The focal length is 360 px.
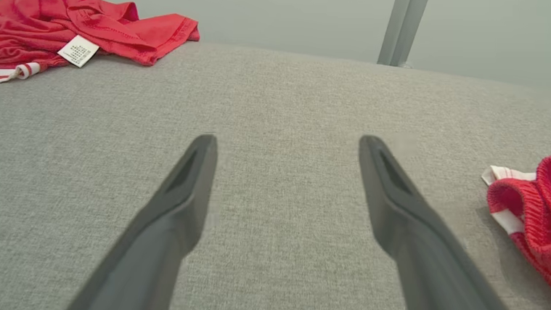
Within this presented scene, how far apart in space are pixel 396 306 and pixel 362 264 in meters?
0.028

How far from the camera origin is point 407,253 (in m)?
0.075

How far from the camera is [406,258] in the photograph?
7.6 centimetres

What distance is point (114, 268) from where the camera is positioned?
64 millimetres

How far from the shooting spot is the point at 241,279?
200mm

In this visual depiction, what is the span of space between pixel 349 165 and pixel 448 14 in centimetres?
62.6

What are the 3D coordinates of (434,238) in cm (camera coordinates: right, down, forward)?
(3.2, 1.6, 7.2)

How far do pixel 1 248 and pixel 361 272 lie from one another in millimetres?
202

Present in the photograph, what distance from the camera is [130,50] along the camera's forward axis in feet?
1.214

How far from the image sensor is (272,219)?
0.229m

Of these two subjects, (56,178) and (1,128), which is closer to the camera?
(56,178)

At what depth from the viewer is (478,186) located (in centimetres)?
27.2

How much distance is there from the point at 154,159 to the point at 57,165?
0.214 feet

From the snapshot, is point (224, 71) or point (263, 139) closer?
point (263, 139)

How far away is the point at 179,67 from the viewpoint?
37.3 cm

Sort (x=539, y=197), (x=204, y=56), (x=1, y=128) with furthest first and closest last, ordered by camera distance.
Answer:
1. (x=204, y=56)
2. (x=1, y=128)
3. (x=539, y=197)

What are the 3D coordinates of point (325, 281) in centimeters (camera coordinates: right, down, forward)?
(2.8, 7.0, 20.4)

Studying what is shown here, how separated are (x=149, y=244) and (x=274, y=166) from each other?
7.75 inches

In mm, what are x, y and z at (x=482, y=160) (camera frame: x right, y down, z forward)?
(176, 4, 300)

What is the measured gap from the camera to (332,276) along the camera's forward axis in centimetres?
20.6

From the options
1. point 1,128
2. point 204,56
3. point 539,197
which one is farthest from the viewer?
point 204,56

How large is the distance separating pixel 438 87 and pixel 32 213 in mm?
413
